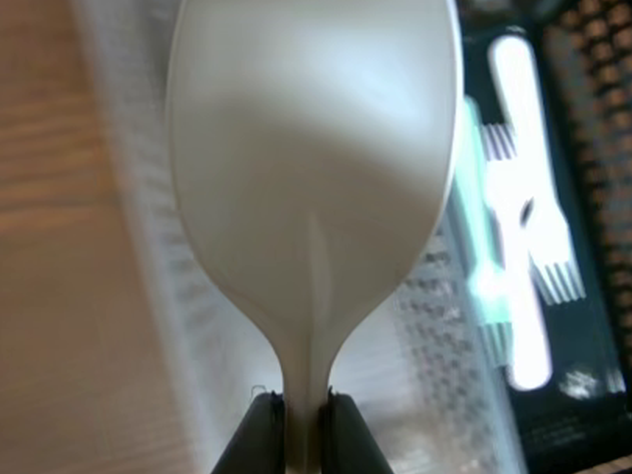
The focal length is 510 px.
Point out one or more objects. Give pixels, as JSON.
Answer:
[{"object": "white plastic spoon", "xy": [312, 166]}]

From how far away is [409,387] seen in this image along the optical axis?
0.301 meters

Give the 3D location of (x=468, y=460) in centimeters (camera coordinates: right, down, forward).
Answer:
(9.1, 13.4, 30.4)

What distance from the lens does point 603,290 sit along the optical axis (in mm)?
309

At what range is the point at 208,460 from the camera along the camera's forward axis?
287mm

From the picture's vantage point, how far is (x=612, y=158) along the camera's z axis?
271 mm

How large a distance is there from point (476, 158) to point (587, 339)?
129 millimetres

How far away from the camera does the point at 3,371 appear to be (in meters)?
0.273

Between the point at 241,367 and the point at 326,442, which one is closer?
the point at 326,442

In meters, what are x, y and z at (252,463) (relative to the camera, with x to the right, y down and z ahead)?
(-0.008, 0.029, 0.065)

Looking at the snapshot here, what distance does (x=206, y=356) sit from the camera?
28.8cm

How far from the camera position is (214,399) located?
0.945 ft

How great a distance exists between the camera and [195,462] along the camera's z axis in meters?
0.286

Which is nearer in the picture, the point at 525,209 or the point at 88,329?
the point at 88,329

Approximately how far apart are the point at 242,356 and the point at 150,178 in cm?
11.5

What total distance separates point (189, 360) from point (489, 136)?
22.0 cm

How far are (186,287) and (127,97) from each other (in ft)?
0.372

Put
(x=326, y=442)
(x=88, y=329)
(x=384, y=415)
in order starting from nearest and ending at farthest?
1. (x=326, y=442)
2. (x=88, y=329)
3. (x=384, y=415)
